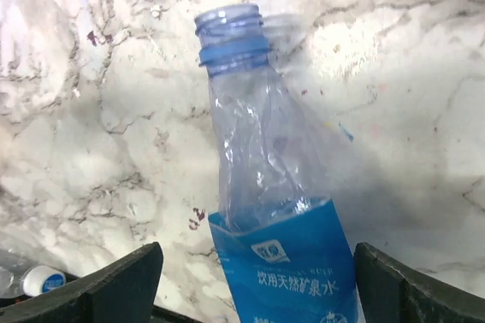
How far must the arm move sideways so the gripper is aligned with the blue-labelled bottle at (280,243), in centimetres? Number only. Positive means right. +1.0
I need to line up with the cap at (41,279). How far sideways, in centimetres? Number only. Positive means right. -21.9
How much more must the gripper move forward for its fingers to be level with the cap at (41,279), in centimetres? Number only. 7.7
